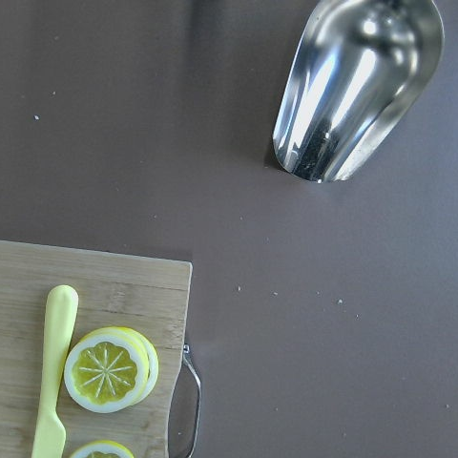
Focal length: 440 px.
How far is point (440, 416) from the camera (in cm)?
35.5
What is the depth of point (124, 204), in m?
0.35
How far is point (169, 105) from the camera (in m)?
0.35
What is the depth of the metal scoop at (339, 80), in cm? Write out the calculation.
True size ≈ 9.2 cm
Edge pixels: (291, 67), (413, 102)
Size in the image = √((413 − 291)² + (102 − 67)²) = 127 px
Distance from the camera = focal length × true size ÷ size in the image = 440 × 9.2 ÷ 127 = 31.9 cm
